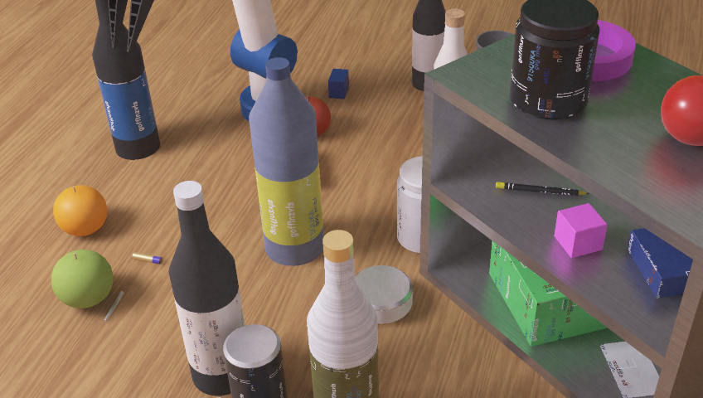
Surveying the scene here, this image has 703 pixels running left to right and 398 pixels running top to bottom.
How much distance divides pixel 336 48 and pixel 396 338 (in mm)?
761

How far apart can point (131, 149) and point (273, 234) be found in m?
0.36

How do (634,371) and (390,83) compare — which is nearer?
(634,371)

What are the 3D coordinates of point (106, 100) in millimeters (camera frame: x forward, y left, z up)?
(1449, 393, 158)

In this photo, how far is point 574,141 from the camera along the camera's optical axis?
0.96m

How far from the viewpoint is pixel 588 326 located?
1157 mm

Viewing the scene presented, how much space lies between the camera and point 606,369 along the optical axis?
111.9cm

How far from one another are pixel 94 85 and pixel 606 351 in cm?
106.0

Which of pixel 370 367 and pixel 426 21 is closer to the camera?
pixel 370 367

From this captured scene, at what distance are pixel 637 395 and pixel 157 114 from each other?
0.95 meters

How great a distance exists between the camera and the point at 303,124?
3.819 feet

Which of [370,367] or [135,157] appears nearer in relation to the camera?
[370,367]

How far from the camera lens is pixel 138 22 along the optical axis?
4.076 ft

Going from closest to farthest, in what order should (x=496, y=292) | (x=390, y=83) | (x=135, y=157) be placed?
(x=496, y=292) < (x=135, y=157) < (x=390, y=83)

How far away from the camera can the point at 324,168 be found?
147.9 cm

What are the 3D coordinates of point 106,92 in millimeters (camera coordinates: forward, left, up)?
(1435, 389, 169)

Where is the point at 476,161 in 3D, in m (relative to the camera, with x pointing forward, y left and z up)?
(1.196, -0.165, 0.050)

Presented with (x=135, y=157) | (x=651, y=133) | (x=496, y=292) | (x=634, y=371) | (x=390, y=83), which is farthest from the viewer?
(x=390, y=83)

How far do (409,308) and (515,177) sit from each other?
22.5 centimetres

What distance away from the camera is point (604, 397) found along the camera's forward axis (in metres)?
1.09

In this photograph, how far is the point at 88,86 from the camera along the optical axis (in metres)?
1.70

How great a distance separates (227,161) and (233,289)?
49.6 cm

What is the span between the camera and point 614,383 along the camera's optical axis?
1.10 m
